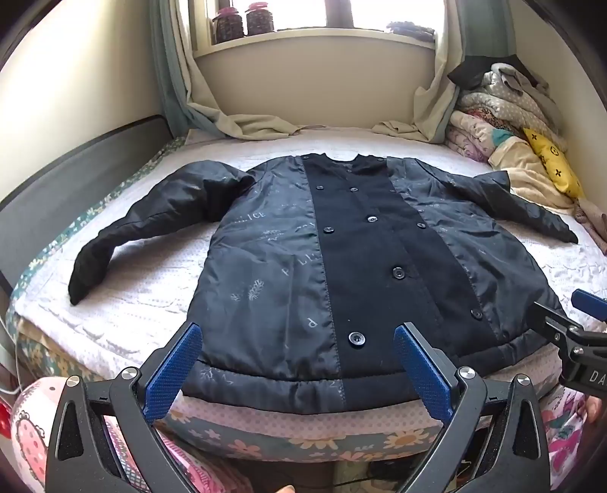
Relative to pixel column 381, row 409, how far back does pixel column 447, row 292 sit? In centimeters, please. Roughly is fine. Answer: 6
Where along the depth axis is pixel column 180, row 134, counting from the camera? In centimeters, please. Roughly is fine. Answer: 104
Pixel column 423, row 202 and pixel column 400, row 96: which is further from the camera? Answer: pixel column 400, row 96
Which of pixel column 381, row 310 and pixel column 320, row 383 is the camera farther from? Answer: pixel column 381, row 310
